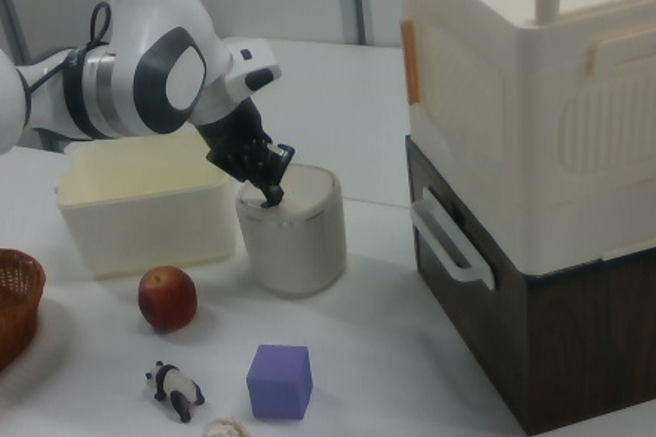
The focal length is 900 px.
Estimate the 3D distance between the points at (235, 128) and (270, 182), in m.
0.109
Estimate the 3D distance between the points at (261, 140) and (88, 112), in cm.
23.2
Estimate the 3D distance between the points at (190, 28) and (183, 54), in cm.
4.8
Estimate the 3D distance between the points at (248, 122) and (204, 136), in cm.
5.5
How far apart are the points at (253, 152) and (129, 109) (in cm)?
22.8
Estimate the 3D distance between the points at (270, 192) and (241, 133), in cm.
12.6
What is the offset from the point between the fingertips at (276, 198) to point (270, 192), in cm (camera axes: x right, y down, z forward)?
-0.6, -0.6, -2.5
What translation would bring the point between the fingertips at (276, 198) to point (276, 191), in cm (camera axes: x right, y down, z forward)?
0.1, -0.8, -2.6
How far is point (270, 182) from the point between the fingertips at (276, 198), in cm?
5.5
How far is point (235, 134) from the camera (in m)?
1.047
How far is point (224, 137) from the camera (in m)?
1.045
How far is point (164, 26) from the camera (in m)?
0.909
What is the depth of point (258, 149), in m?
1.078
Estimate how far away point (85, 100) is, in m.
0.906
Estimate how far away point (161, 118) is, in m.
0.899
